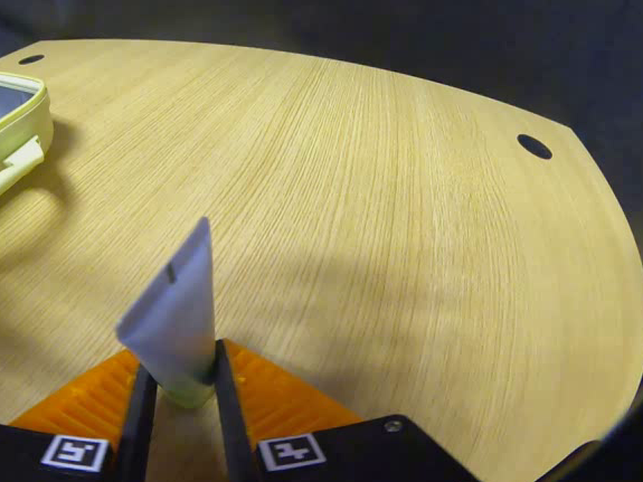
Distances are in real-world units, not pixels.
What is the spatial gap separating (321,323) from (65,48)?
28.75 inches

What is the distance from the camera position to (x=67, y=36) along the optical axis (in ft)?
1.646

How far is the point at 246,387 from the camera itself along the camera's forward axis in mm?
113

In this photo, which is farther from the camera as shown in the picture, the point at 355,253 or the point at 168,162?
the point at 168,162

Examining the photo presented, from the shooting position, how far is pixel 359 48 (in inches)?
18.87

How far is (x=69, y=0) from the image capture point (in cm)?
42.0

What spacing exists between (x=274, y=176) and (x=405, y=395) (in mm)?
214

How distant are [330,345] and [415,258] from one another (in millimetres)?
98

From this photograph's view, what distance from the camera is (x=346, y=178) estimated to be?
1.012 feet

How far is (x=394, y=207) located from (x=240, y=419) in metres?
0.233

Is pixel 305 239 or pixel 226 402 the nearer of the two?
pixel 226 402

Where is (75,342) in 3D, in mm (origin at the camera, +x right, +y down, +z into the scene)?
(-131, 72, 163)

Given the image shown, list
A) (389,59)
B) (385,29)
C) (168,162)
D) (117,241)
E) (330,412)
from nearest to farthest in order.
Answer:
(330,412)
(117,241)
(168,162)
(385,29)
(389,59)

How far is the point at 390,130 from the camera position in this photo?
38.0cm

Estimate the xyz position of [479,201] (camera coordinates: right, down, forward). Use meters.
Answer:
(0.155, -0.034, 0.320)

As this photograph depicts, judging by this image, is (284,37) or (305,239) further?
(284,37)

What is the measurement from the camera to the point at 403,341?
21.4cm

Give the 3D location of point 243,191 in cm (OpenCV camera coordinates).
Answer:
(-6.1, -4.4, 27.5)

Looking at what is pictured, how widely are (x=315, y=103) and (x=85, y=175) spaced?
0.273m

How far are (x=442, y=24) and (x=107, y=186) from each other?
0.495 meters

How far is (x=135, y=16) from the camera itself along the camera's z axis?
0.464 metres

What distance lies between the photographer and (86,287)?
18.8 cm

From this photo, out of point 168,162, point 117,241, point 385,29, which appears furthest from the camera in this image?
point 385,29
